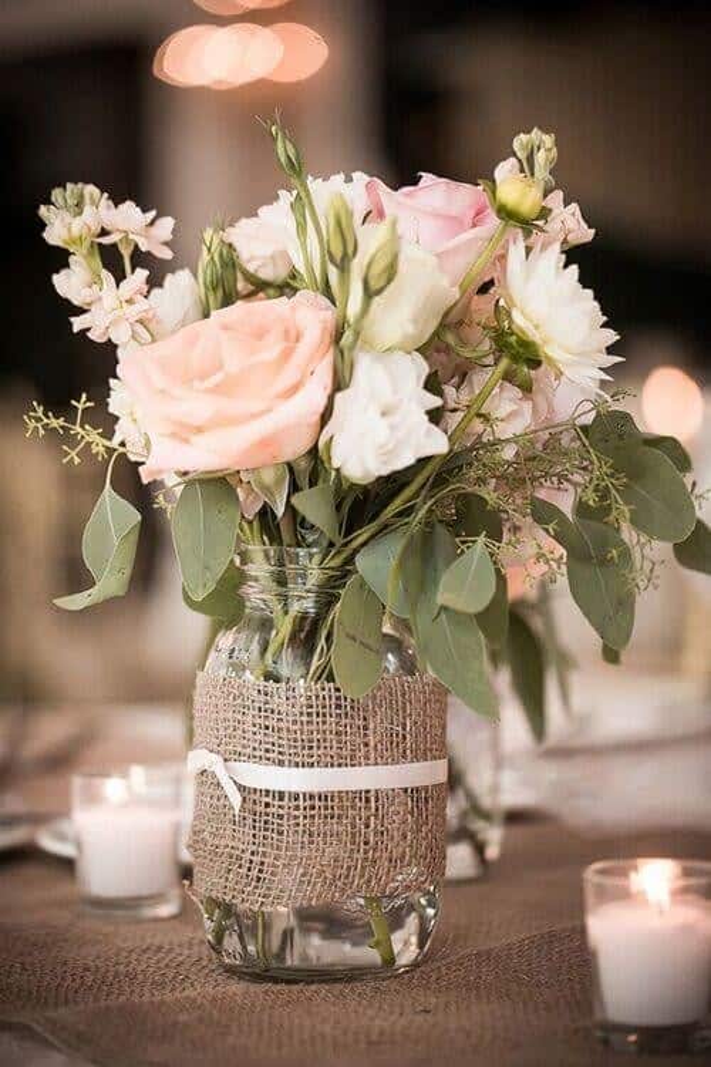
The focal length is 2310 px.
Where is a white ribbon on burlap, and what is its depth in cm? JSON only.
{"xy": [313, 777], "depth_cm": 89.2}
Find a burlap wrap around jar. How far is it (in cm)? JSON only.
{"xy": [316, 821], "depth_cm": 89.1}
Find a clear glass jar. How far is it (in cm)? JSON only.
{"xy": [297, 657], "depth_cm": 90.6}
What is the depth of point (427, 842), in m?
0.91
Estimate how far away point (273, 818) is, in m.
0.90
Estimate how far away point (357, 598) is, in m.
0.87
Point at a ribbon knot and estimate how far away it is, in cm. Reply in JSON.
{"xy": [218, 771], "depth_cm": 90.8}
